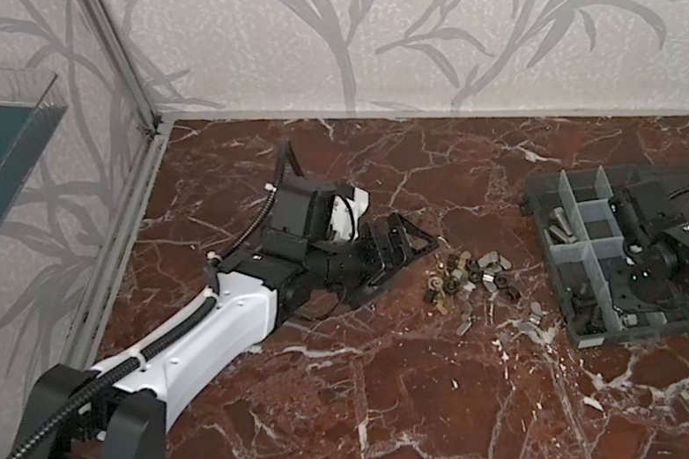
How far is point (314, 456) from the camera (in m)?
0.845
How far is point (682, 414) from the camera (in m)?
0.884
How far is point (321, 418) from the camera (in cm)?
87.9
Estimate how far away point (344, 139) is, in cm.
121.3
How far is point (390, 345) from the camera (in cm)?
94.6
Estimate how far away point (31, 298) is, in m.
0.928
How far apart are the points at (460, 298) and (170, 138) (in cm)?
63.4
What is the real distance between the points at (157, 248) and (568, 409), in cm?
68.4
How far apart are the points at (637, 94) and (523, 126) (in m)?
0.238
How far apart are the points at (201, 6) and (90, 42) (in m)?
0.196
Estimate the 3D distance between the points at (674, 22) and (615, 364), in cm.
59.8
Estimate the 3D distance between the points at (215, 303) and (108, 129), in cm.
73.3
